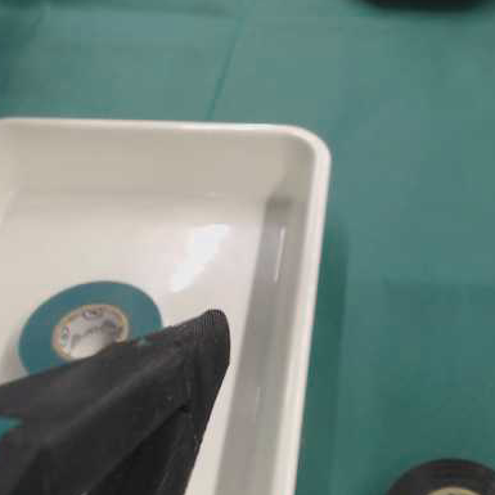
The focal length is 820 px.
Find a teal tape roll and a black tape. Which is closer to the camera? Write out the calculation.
Teal tape roll: at (91, 316), depth ~ 43.7 cm
Black tape: at (435, 485), depth ~ 37.3 cm
Depths: 37.3 < 43.7
Closer: black tape
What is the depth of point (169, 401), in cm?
13.4
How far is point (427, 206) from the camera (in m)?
0.52
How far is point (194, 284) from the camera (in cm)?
47.2
